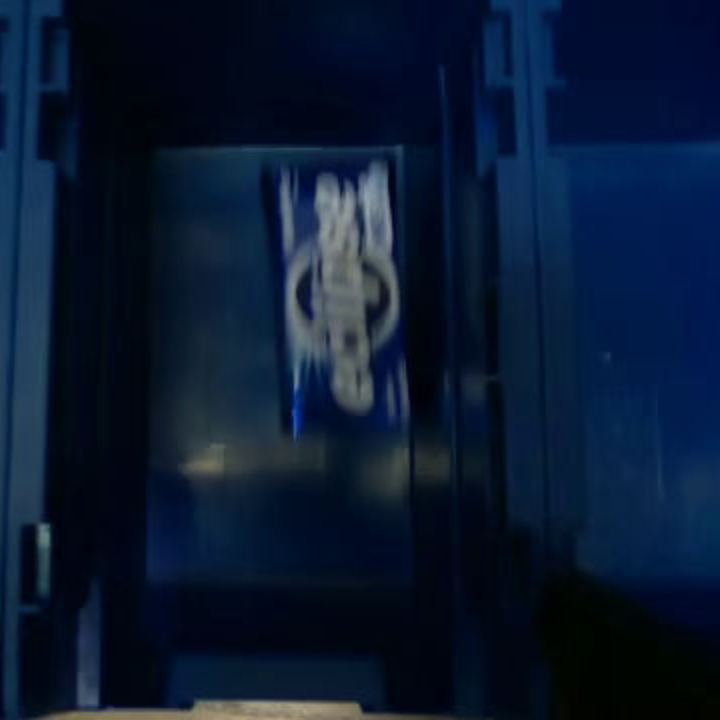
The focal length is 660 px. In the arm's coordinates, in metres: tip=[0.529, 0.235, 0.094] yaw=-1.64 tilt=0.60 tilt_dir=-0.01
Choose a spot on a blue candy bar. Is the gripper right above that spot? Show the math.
Blue candy bar: at (339, 295)
Where the gripper would land: (285, 501)
Gap right in the picture ≈ 0.014 m
Gap up in the picture ≈ 0.059 m
Picture right, in the arm's axes = (cos(yaw), sin(yaw)) = (cos(-1.64), sin(-1.64)) = (-0.069, -0.998)
Picture up, in the arm's axes = (-sin(yaw), cos(yaw)) = (0.998, -0.069)
Move = gap right × picture right + gap up × picture up = 0.014 × (-0.069, -0.998) + 0.059 × (0.998, -0.069) = (0.058, -0.018) m
Goal = tip + move = (0.529, 0.235) + (0.058, -0.018) = (0.587, 0.217) m
Distance to move = √(0.058² + (-0.018)²) = 0.061 m
Lined up (within 0.02 m)? 0.061 ≥ 0.02, so no
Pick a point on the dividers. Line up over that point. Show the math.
Dividers: at (25, 301)
Where the gripper would land: (285, 501)
Gap right in the picture ≈ -0.049 m
Gap up in the picture ≈ 0.045 m
Picture right, in the arm's axes = (cos(yaw), sin(yaw)) = (cos(-1.64), sin(-1.64)) = (-0.069, -0.998)
Picture up, in the arm's axes = (-sin(yaw), cos(yaw)) = (0.998, -0.069)
Move = gap right × picture right + gap up × picture up = -0.049 × (-0.069, -0.998) + 0.045 × (0.998, -0.069) = (0.048, 0.046) m
Goal = tip + move = (0.529, 0.235) + (0.048, 0.046) = (0.577, 0.281) m
Distance to move = √(0.048² + 0.046²) = 0.066 m
Lined up already (within 0.02 m)? 0.066 ≥ 0.02, so no
